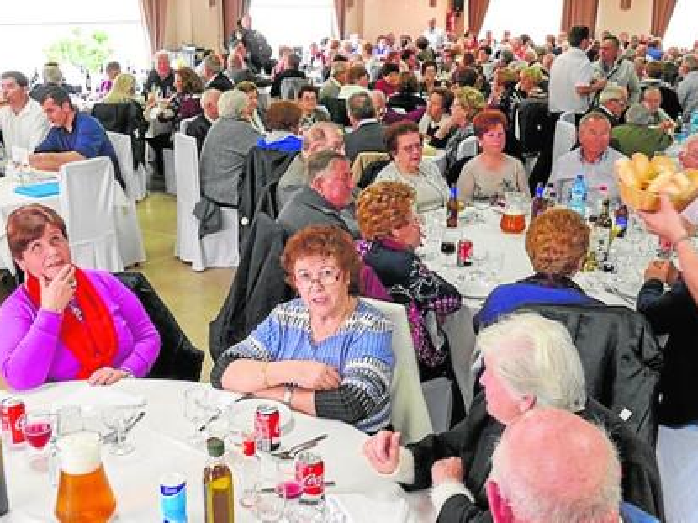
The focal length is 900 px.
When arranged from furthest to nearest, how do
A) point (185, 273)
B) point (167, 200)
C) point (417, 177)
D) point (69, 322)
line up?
point (167, 200) → point (185, 273) → point (417, 177) → point (69, 322)

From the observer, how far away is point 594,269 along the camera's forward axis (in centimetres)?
356

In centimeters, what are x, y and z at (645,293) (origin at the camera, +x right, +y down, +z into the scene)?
(96, 10, 293)

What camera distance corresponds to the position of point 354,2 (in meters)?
16.6

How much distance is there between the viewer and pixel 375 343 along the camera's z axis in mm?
2436

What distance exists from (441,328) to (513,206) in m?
1.25

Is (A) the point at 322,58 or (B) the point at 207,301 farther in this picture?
(A) the point at 322,58

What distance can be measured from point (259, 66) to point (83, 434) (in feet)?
33.8

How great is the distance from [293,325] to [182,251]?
3.63 m

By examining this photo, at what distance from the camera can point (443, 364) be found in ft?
10.7

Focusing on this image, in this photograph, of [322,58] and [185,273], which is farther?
[322,58]

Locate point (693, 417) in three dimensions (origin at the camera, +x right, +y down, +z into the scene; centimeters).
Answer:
(103, 47, 272)

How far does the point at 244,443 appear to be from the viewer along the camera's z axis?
79.6 inches

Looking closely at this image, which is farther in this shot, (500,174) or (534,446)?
(500,174)

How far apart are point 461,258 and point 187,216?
109 inches

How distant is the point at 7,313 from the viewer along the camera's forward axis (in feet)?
8.17

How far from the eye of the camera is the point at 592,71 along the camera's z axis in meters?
8.49

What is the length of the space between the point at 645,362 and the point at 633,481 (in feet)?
2.52

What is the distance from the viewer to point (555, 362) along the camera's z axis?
185 centimetres

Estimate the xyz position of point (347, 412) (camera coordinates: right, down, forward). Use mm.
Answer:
(-5, 389, 2307)

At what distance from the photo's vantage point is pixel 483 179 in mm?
4838

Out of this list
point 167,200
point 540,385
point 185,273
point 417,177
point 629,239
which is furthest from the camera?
point 167,200

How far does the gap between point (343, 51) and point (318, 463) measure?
11703 mm
